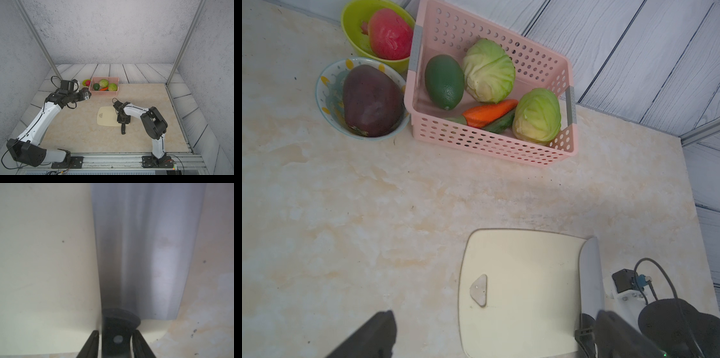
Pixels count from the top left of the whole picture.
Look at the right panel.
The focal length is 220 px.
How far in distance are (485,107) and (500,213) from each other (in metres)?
0.186

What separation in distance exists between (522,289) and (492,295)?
56mm

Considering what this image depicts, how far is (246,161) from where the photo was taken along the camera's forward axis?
0.935 feet

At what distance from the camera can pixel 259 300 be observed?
0.251 metres

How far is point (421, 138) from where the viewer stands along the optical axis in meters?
0.364

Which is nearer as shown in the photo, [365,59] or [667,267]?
[365,59]

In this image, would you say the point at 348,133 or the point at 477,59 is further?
the point at 477,59

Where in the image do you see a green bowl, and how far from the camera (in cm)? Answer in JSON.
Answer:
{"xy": [353, 25], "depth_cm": 35.8}

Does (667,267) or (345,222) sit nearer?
(345,222)

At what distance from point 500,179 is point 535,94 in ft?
0.506

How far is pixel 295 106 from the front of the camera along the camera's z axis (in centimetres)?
32.3

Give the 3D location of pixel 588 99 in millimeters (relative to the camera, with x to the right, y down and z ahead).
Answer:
(283, -193, 571)

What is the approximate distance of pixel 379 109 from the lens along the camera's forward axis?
0.297 metres

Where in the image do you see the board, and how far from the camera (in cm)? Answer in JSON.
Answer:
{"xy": [524, 290], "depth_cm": 36.1}

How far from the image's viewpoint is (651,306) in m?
0.217

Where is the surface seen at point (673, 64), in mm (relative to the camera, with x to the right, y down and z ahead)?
(436, -242, 489)

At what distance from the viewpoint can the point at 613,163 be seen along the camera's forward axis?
531 mm

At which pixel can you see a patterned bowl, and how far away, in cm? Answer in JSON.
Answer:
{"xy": [327, 91], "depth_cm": 30.4}

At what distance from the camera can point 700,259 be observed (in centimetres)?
55.4

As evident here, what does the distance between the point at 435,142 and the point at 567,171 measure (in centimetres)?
29.0
